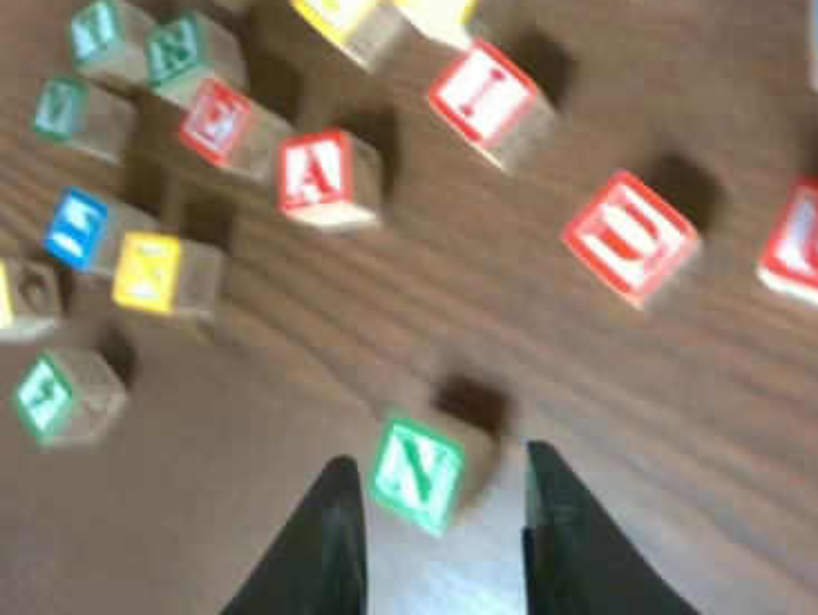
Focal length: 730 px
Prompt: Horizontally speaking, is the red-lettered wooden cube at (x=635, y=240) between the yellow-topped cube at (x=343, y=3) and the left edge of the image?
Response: no

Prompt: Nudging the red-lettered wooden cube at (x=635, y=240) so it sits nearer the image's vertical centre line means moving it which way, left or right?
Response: left

